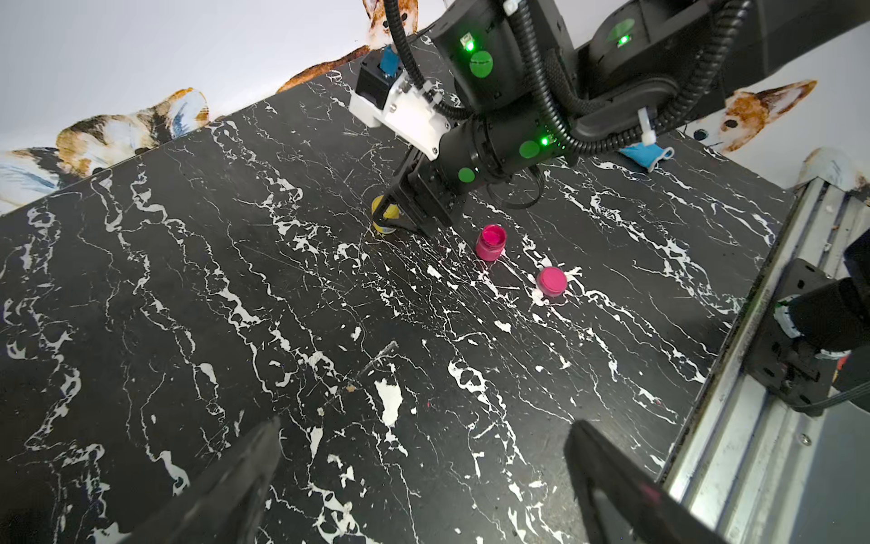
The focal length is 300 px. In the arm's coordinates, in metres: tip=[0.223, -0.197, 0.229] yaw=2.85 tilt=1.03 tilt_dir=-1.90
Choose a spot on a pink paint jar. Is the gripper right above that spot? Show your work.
Pink paint jar: pixel (490, 241)
Where the gripper would land: (410, 459)
Error right in the image ≈ 0.091 m
Error up in the image ≈ 0.215 m
Image right, in the arm's axes = (cos(yaw), sin(yaw)) = (cos(2.85), sin(2.85)) = (-0.958, 0.287)
Image up, in the arm's axes = (-sin(yaw), cos(yaw)) = (-0.287, -0.958)
Move = error right × image right + error up × image up = 0.091 × (-0.958, 0.287) + 0.215 × (-0.287, -0.958) = (-0.149, -0.180) m
New position = tip + move = (0.223, -0.197) + (-0.149, -0.180) = (0.074, -0.377) m
Distance to move = √((-0.149)² + (-0.180)²) = 0.234 m
Lined up (within 0.02 m)? 0.234 ≥ 0.02, so no
